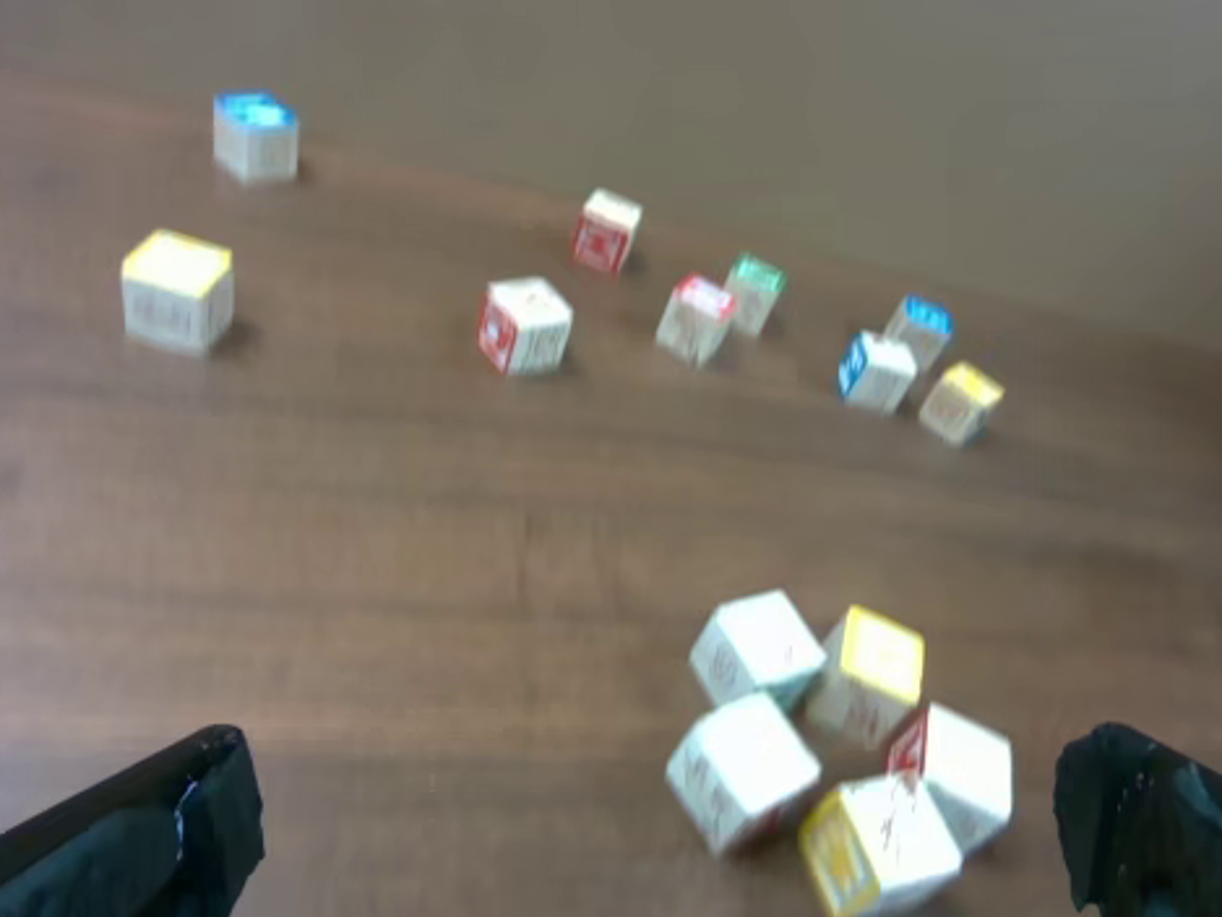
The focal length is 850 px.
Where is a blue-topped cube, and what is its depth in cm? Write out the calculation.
Location: (259, 128)
Edges: (256, 92), (256, 181)
Size in pixels = 181 - 92 = 89 px
True size ≈ 4.7 cm
Depth = focal length * true size / size in pixels = 850 * 4.7 / 89 = 44.9 cm
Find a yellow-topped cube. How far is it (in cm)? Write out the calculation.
Location: (178, 269)
Edges: (177, 235), (177, 350)
Size in pixels = 350 - 235 = 115 px
True size ≈ 4.7 cm
Depth = focal length * true size / size in pixels = 850 * 4.7 / 115 = 34.7 cm
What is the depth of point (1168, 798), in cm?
7.9
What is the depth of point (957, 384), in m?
0.474
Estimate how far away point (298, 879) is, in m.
0.214
